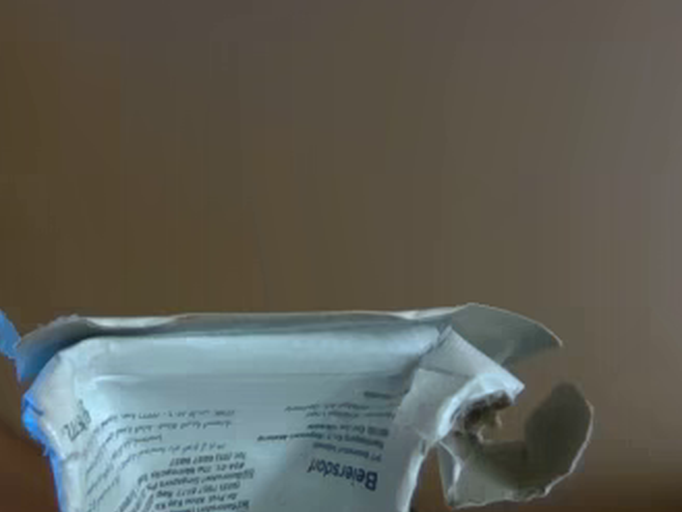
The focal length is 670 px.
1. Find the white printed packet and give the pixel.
(235, 459)
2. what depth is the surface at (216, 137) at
About 8.1in.
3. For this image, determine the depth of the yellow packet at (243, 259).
This photo doesn't show any yellow packet.
